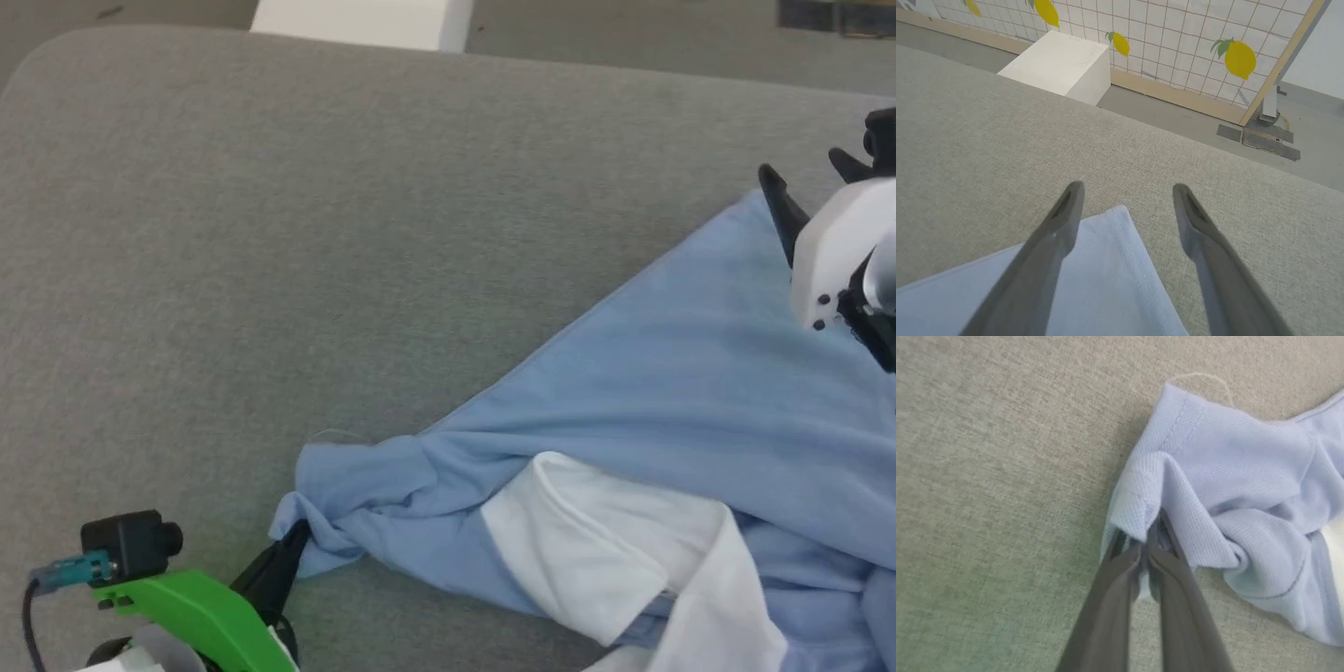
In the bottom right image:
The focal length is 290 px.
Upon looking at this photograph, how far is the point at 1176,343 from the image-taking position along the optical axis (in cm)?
14.4

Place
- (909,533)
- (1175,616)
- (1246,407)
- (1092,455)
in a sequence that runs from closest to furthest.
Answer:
(1175,616) < (909,533) < (1092,455) < (1246,407)

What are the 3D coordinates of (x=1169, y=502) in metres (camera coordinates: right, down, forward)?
(0.019, -0.001, 0.110)

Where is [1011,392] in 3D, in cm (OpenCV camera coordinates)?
(-4.1, -4.2, 11.0)

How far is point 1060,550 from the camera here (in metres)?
0.115

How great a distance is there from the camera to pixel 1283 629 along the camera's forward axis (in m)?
0.166

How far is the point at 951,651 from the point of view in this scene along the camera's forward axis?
102 mm

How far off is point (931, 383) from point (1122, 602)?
0.096 metres

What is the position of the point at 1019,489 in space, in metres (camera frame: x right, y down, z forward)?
(-0.038, -0.006, 0.110)

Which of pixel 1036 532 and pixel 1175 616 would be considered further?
pixel 1036 532

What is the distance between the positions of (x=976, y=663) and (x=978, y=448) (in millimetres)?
77

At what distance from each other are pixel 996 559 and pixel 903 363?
74mm

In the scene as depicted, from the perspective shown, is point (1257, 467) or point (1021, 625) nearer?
point (1021, 625)

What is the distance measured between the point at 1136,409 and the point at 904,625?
0.119 meters

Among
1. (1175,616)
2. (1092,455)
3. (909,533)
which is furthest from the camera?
(1092,455)

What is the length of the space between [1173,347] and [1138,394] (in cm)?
3.6

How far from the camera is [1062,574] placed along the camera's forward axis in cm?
11.6

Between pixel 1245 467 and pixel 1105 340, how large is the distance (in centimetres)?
8.8

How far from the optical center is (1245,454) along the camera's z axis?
136 mm

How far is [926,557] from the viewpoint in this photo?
99mm

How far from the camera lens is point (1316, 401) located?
0.650 feet

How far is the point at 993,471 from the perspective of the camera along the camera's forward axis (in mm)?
107

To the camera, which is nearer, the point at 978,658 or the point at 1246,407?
the point at 978,658
